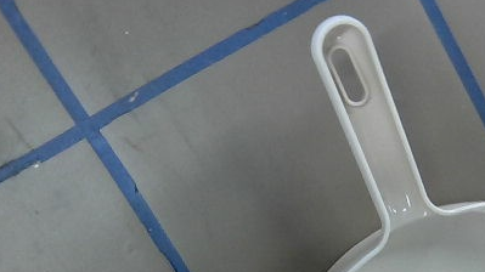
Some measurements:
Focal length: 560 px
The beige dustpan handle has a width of 0.037 meters.
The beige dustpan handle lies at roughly 0.375 meters from the camera.
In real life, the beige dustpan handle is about 0.147 meters long.
